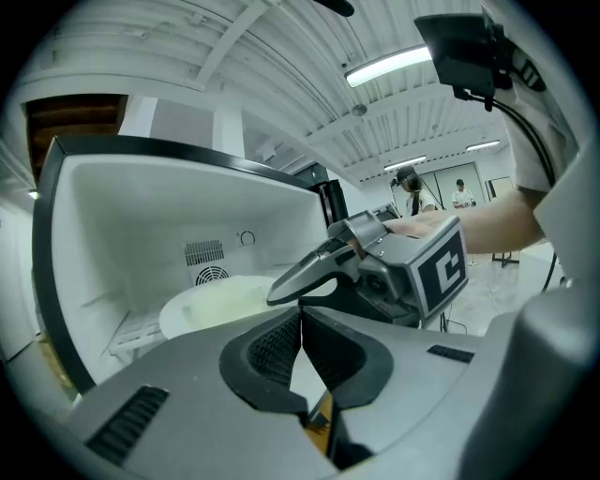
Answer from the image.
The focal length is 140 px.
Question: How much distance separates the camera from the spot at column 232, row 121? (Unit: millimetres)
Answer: 1393

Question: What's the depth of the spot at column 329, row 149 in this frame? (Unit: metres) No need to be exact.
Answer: 3.82

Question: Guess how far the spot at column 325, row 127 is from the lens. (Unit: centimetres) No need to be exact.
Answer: 277

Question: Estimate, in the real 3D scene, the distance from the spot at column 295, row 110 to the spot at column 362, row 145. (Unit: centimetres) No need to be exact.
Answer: 257

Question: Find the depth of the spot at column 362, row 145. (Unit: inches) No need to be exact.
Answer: 147

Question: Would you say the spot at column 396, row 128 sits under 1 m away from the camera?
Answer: No.

